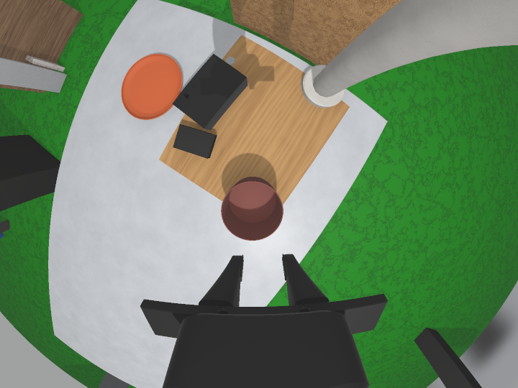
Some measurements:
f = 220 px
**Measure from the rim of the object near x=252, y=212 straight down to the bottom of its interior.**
3.0 inches

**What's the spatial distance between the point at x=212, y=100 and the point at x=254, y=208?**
9.0 inches

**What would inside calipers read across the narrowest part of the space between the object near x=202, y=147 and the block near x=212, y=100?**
0.2 inches

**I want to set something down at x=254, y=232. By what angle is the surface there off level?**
87°

